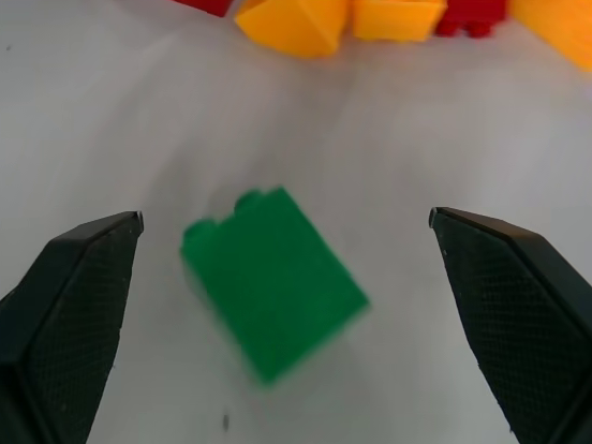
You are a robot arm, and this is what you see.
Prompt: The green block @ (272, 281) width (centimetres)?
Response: Approximately 3.1cm

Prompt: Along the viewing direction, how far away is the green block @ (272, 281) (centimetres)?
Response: Approximately 10.3cm

